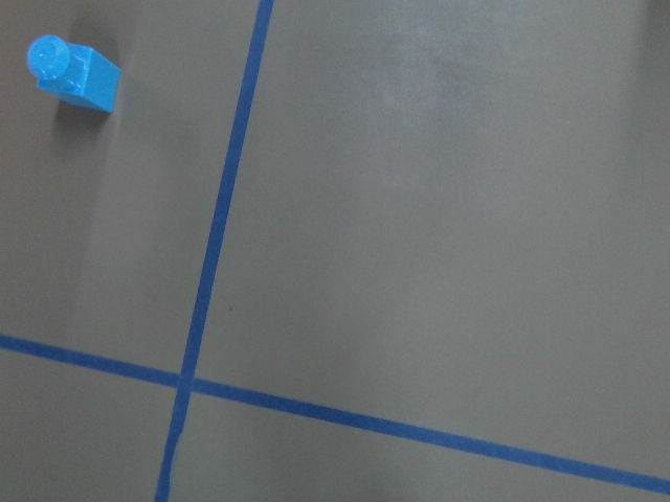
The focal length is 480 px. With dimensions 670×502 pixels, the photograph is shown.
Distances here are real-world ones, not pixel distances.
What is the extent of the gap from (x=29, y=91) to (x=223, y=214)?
0.165 meters

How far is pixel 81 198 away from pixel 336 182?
0.592ft

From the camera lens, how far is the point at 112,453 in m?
0.340

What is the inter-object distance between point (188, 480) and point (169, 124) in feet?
0.818

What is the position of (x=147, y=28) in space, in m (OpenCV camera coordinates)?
(-0.133, -0.155, 0.339)

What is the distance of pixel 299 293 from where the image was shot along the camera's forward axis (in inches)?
13.19

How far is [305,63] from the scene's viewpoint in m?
0.334

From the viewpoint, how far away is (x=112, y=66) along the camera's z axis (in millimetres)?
330

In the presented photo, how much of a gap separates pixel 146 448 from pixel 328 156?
0.790ft

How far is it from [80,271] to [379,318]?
21.3 centimetres

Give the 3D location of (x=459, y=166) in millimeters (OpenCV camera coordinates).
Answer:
(84, -56, 330)

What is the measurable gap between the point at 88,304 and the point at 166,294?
5.7 cm

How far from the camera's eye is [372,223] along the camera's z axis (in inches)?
13.10

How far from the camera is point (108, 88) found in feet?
1.085

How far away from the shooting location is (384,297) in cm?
33.3

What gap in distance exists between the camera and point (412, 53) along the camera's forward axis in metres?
0.331

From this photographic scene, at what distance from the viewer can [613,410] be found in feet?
1.071

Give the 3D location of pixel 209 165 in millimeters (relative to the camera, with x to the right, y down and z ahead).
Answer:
(-88, -58, 337)
